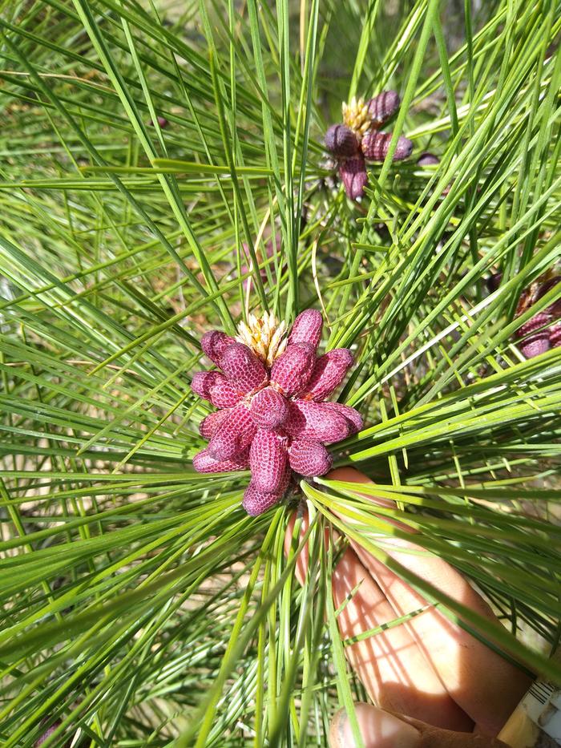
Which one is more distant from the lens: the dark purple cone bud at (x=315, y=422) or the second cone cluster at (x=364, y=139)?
the second cone cluster
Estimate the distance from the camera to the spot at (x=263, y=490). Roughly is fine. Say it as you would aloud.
twenty centimetres
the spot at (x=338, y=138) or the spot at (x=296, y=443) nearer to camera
the spot at (x=296, y=443)
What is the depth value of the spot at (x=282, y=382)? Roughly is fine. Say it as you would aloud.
twenty-one centimetres
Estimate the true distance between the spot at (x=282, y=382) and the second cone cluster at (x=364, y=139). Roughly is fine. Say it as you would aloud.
thirteen centimetres
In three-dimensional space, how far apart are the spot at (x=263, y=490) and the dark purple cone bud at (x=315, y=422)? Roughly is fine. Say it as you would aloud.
three centimetres
